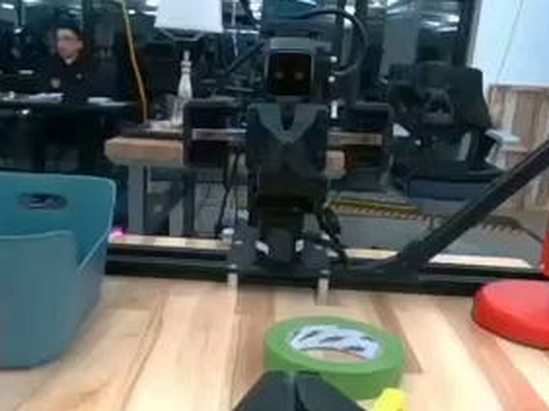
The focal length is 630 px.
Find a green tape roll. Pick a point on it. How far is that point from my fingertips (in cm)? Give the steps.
Where the fingertips would meet: at (294, 398), depth ≈ 11.0 cm
Green tape roll: at (302, 334), depth ≈ 57.6 cm
Forward = object depth − fingertip depth = 57.6 − 11.0 = 46.6 cm
Right of the fingertips ≈ 5.1 cm
Down from the fingertips ≈ 2.2 cm
Distance = √(forward² + right² + down²) = √(46.6² + 5.1² + 2.2²) = 46.9 cm
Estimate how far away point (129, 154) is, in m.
1.959
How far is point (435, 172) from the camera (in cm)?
328.7
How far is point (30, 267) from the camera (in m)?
0.481
